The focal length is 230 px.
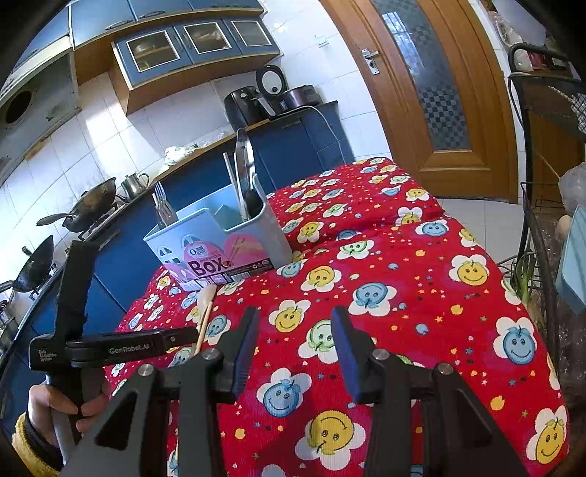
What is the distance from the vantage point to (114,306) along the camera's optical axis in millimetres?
596

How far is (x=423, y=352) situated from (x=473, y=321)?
1.66 inches

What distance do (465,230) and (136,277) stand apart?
0.884m

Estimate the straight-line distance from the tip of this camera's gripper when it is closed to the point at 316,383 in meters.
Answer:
0.050

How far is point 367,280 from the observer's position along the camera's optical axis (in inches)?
7.47

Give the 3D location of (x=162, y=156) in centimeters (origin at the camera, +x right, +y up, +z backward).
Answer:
(-76.6, 57.3, -106.2)

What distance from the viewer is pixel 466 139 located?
870 mm

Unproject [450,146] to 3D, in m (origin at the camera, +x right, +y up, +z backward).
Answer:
(0.917, 0.636, -0.966)

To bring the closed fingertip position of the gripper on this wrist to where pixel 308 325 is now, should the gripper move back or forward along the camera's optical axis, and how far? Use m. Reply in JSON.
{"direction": "forward", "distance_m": 0.046}

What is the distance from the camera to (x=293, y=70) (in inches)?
48.21

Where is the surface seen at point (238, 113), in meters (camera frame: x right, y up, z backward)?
(-0.314, 0.810, -1.079)

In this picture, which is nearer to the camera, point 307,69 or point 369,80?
point 369,80

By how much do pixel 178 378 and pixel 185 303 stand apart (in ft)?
0.830

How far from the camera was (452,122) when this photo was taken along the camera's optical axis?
0.862 m

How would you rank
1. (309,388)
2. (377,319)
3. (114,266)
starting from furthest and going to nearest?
(114,266), (377,319), (309,388)

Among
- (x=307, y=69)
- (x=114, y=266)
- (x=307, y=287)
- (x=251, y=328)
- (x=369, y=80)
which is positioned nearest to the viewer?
(x=251, y=328)

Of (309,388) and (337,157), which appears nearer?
(309,388)

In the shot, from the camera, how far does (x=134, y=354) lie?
0.125 metres

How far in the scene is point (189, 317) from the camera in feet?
0.846

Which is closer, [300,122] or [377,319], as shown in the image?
[377,319]

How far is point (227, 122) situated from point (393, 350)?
1.602m

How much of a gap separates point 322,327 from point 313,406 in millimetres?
64

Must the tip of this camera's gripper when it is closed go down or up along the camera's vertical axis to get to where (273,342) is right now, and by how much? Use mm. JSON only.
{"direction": "down", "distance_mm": 36}

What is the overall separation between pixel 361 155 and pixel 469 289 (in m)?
1.536

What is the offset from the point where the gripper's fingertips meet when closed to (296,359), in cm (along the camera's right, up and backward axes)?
(0.1, -4.0, -2.3)

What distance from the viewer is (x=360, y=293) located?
179 millimetres

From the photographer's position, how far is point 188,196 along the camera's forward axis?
2.498ft
